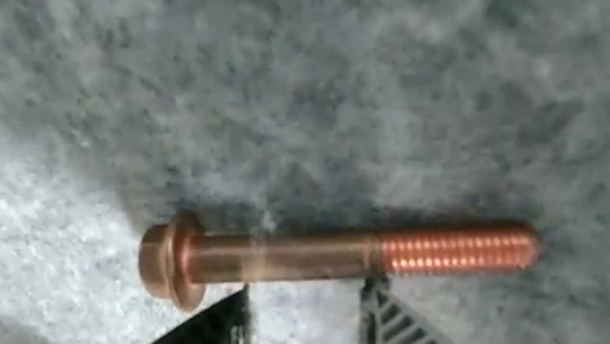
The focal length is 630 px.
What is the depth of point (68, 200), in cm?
14.6
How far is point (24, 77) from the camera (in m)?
0.127
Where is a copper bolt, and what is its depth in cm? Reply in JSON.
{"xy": [337, 253], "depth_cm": 12.2}
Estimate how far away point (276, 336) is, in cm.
15.2
